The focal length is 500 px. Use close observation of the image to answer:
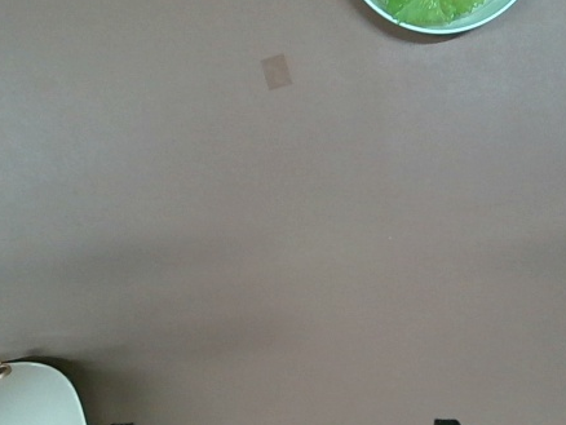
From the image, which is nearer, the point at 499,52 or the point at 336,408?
the point at 499,52

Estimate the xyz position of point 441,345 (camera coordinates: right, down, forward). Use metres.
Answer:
(0.173, 0.145, 0.528)

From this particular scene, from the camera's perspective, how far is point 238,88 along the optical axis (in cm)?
50.2

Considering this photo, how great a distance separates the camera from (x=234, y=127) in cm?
50.7

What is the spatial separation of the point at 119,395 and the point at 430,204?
39.6 cm

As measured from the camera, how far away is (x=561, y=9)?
0.48 m

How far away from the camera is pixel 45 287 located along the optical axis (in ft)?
1.77

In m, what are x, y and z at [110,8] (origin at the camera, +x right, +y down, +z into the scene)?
(-0.163, -0.193, 0.498)

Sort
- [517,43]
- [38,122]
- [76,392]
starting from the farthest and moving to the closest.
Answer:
[76,392] > [38,122] > [517,43]

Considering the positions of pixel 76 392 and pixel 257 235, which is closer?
pixel 257 235

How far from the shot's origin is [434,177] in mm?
505

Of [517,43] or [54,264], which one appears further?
[54,264]

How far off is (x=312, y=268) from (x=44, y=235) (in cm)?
27.8

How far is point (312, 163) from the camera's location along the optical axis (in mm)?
508

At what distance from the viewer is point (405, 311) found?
525 millimetres

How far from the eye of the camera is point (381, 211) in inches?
20.15

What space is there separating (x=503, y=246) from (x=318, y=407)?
0.27 m

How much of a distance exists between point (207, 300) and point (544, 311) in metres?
0.36

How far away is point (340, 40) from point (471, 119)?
0.15 meters

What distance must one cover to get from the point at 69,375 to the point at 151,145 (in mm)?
268

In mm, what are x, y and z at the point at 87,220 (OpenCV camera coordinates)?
(-199, 9, 527)

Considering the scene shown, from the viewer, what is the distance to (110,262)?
532mm

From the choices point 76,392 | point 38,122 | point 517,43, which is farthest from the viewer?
point 76,392
